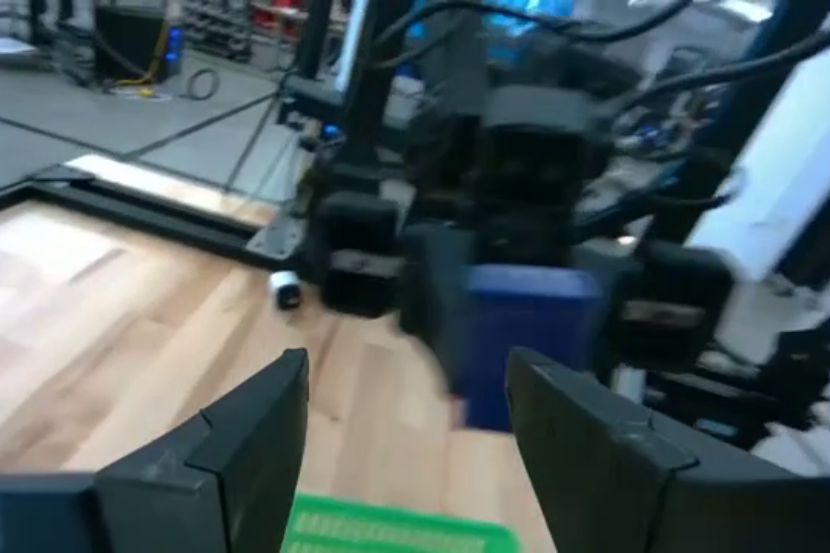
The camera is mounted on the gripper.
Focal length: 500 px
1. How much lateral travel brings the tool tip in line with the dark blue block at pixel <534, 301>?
right by 4.0 centimeters
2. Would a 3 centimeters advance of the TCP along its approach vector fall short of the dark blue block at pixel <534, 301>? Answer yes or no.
yes
